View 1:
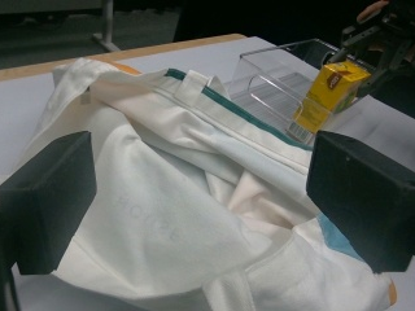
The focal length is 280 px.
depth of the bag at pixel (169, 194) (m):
0.200
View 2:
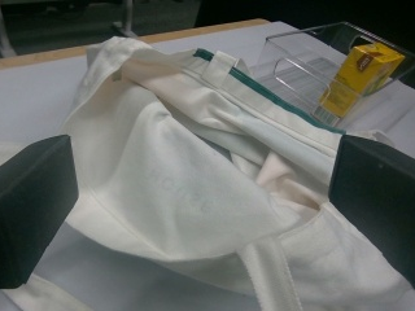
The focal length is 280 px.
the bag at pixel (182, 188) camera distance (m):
0.204
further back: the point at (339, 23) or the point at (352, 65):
point at (339, 23)
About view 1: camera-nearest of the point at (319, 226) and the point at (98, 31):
point at (319, 226)
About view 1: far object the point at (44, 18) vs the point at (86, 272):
point at (44, 18)
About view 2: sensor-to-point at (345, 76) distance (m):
0.374
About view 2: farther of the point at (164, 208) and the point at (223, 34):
point at (223, 34)
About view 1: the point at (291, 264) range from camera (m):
0.172
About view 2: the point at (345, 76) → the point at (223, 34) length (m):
0.321
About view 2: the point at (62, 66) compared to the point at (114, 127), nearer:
point at (114, 127)
